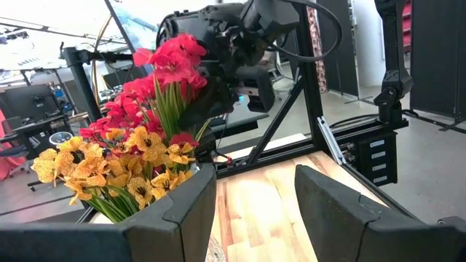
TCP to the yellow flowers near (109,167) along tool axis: 10.8 centimetres
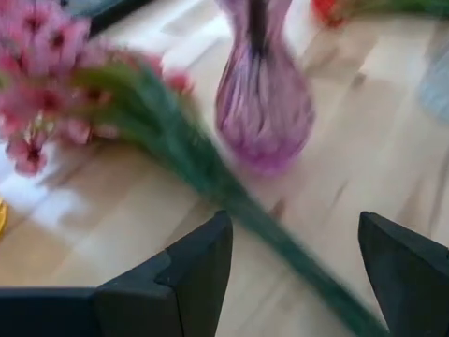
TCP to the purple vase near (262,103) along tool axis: 6.9 centimetres
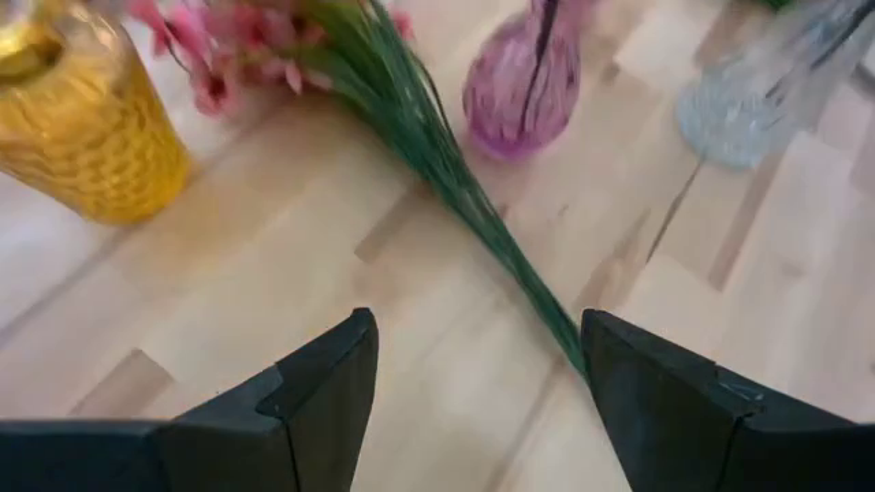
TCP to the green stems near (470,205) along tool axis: 12.6 centimetres
